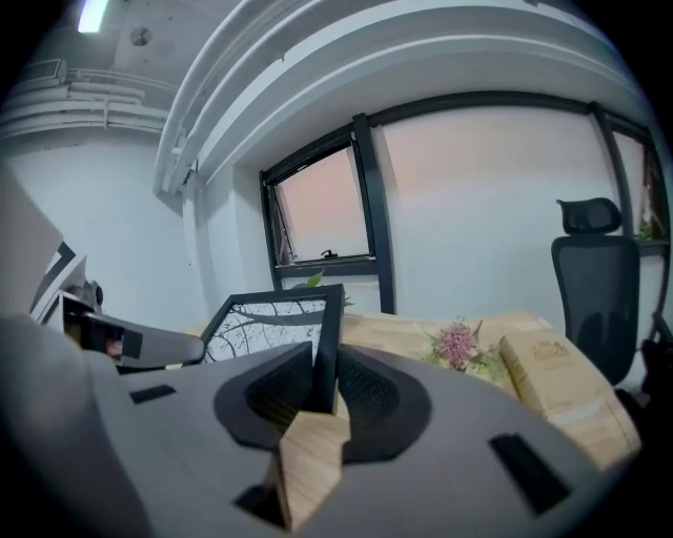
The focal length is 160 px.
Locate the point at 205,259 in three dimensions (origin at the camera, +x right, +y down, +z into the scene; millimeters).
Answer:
(-1278, -96, 1358)

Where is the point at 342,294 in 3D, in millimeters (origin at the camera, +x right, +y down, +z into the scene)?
(9, 24, 142)

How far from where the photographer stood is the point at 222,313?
0.498 ft

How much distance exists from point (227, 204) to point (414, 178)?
130.5 centimetres

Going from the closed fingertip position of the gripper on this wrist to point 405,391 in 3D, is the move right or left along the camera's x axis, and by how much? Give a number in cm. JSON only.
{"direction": "right", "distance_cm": 3.7}

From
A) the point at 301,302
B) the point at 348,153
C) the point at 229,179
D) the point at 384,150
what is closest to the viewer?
the point at 301,302

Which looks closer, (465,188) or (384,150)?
(465,188)

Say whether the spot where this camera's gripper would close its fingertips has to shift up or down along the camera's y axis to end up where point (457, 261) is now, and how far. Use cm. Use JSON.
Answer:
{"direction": "up", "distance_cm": 9.1}

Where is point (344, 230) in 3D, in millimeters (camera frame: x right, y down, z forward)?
(82, -257, 1058)

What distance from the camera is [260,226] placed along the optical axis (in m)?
1.20

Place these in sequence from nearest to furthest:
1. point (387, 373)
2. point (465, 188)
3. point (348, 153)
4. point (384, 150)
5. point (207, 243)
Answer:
point (387, 373), point (465, 188), point (384, 150), point (348, 153), point (207, 243)

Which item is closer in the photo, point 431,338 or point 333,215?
point 431,338

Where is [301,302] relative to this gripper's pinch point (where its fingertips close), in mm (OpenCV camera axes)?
(-22, -21, 40)

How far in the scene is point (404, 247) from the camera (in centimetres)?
82.1

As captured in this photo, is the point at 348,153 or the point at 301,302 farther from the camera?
the point at 348,153

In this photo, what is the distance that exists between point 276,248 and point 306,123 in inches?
36.28

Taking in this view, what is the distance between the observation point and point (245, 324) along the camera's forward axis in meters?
0.14

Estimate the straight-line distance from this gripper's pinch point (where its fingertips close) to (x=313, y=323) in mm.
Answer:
26

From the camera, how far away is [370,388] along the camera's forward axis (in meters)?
0.07

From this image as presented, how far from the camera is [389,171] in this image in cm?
78.4

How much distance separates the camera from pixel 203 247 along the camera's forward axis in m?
1.34

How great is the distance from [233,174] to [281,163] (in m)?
0.37

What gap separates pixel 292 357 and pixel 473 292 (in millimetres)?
953

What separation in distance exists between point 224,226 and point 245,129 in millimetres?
762

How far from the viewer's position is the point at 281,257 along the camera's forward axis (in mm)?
1305

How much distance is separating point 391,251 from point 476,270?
1.511 feet

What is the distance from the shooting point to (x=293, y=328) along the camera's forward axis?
0.13m
